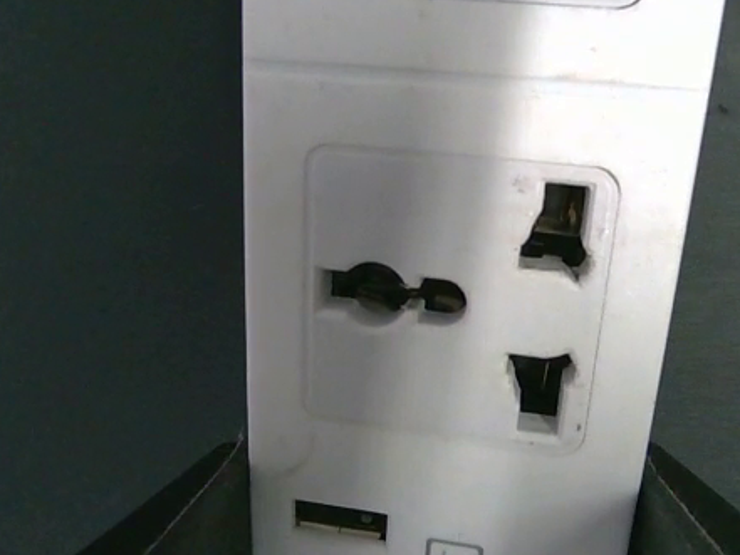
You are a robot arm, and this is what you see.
**Question:** Let me know the depth of the surface at (4, 292). I need it in cm. Answer in JSON.
**Answer:** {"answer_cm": 12.9}

**Question:** Of the surface at (416, 342) and the surface at (148, 376), which one is farther from the camera? Answer in JSON.
**Answer:** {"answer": "surface at (148, 376)"}

**Question:** What distance is the surface at (645, 346) from the camera at, in cm? Answer in JSON.
**Answer:** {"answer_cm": 7.3}

**Question:** How much distance separates the camera from the surface at (499, 411), in cm? Answer in JSON.
**Answer:** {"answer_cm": 8.0}

**Question:** camera to the surface at (198, 156) distance pls
I need it in cm. Answer in JSON.
**Answer:** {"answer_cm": 11.0}

